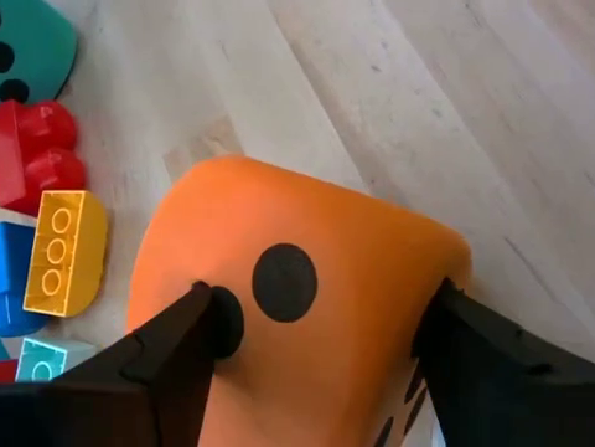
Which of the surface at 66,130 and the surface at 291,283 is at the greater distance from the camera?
The surface at 66,130.
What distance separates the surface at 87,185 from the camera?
0.211 m.
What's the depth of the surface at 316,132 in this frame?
0.175 m.
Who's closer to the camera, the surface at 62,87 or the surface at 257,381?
The surface at 257,381.
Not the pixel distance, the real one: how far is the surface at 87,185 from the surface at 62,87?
0.067 m.
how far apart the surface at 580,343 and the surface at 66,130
0.253 m.
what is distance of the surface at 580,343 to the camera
0.139 m.
